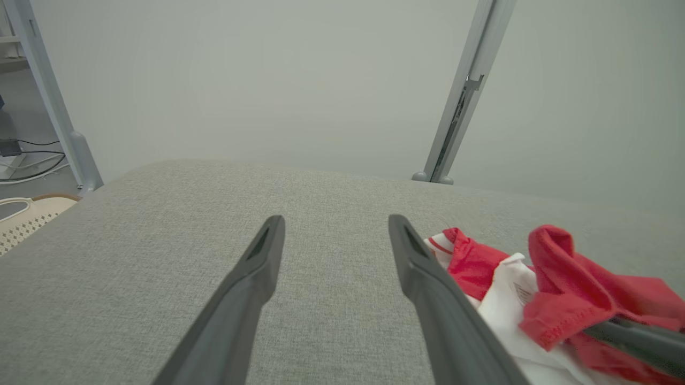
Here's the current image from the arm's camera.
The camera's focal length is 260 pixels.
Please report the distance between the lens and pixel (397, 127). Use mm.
678 mm.

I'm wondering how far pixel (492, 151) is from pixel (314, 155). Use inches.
19.0 in.

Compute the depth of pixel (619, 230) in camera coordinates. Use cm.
35.7 cm.

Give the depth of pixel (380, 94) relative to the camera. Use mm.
635 mm.

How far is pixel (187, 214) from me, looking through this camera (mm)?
271 mm.

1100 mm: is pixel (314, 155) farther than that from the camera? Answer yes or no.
No.

